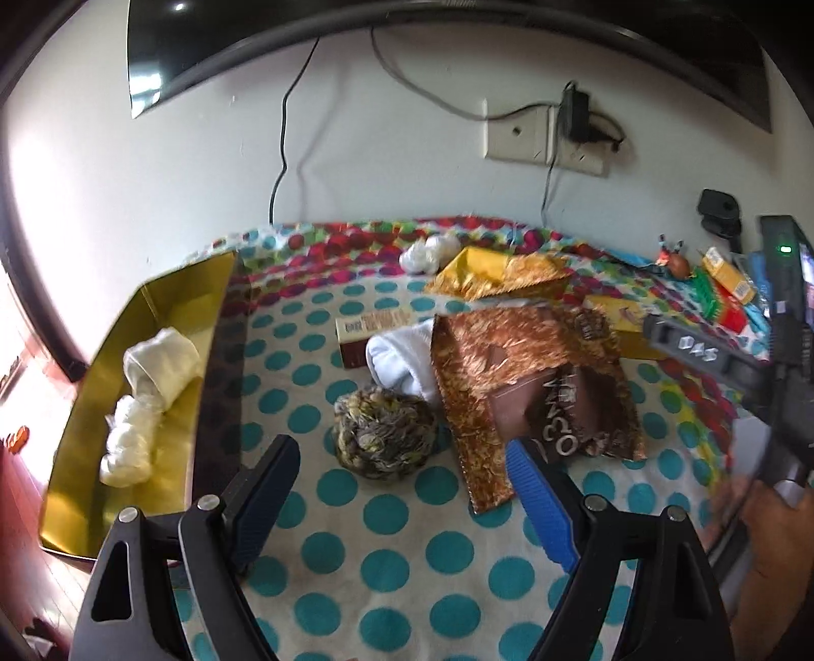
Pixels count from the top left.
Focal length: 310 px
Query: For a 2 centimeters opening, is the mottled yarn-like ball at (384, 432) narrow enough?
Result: no
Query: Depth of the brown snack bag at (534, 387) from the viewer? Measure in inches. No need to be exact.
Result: about 6 inches
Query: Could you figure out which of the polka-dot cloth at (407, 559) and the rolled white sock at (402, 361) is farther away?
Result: the rolled white sock
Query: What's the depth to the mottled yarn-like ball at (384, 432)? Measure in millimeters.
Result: about 141 millimeters
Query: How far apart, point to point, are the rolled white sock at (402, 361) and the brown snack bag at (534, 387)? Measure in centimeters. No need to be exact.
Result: about 8 centimeters
